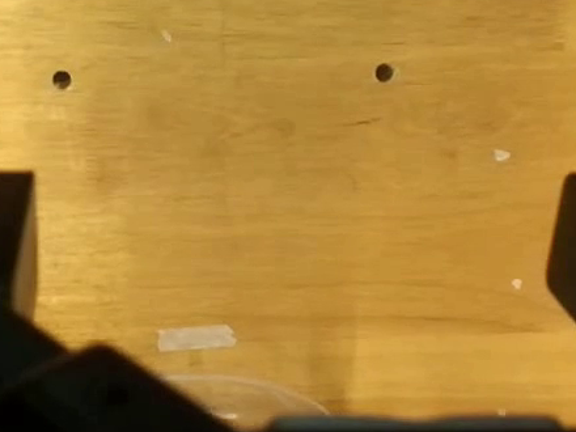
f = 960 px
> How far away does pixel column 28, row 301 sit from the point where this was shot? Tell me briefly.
Relative to the camera, pixel column 28, row 301 sits at a depth of 5.4 inches.
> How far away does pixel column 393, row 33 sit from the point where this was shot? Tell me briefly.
Relative to the camera, pixel column 393, row 33 sits at a depth of 18.9 inches.
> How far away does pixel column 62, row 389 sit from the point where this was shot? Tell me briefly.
Relative to the camera, pixel column 62, row 389 sits at a depth of 3.6 inches.
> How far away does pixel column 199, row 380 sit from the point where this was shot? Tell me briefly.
Relative to the camera, pixel column 199, row 380 sits at a depth of 20.7 inches.
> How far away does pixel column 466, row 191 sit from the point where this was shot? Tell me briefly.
Relative to the camera, pixel column 466, row 191 sits at a depth of 20.1 inches.
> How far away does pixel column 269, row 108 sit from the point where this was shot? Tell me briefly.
Relative to the camera, pixel column 269, row 108 sits at a depth of 19.0 inches.
